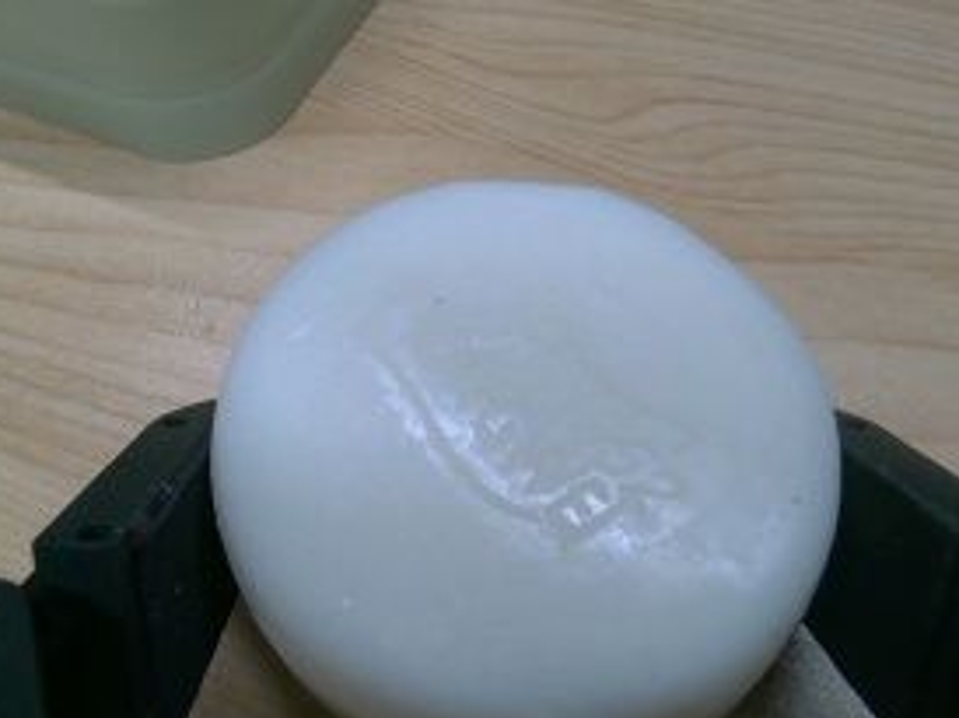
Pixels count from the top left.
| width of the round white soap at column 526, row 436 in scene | 5.9 centimetres |
